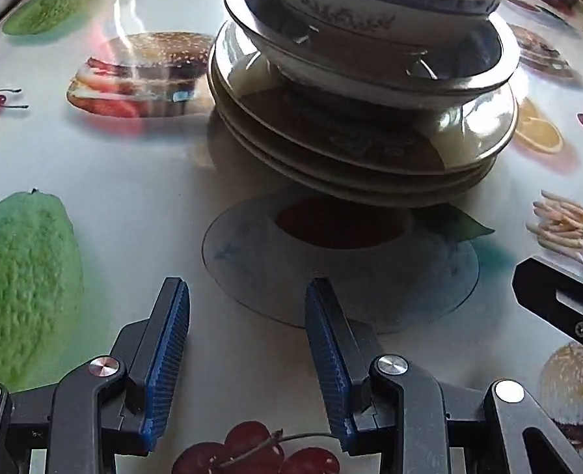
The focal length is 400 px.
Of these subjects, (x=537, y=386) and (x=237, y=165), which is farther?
(x=237, y=165)

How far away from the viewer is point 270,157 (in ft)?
0.495

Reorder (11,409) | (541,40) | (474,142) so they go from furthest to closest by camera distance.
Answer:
(541,40) > (474,142) > (11,409)

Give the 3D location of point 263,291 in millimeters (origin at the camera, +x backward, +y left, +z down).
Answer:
(-140, 9, 19)

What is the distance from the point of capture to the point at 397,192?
141mm

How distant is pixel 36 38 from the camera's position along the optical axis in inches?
8.24

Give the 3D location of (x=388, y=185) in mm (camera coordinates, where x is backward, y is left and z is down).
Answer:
(-140, -35, -18)

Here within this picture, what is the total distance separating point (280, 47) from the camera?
4.69 inches

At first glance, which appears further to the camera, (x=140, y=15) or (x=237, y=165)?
(x=140, y=15)

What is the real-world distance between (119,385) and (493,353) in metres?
0.128

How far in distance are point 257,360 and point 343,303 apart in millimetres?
37

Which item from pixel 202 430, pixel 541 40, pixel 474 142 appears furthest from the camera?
pixel 541 40

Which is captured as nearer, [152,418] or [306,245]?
[152,418]

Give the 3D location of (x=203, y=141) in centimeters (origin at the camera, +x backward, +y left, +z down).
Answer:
(-17.4, 4.0, -4.3)

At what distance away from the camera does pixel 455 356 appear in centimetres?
13.4

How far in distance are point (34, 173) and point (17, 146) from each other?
2.4 centimetres

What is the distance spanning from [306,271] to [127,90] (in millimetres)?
135

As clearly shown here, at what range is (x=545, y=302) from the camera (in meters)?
0.120

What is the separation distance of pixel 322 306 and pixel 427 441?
0.171 ft

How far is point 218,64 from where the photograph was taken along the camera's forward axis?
0.516 ft

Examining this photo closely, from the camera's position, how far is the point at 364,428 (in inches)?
2.84

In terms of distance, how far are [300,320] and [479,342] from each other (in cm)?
7.0

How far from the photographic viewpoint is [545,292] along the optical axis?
0.121 metres
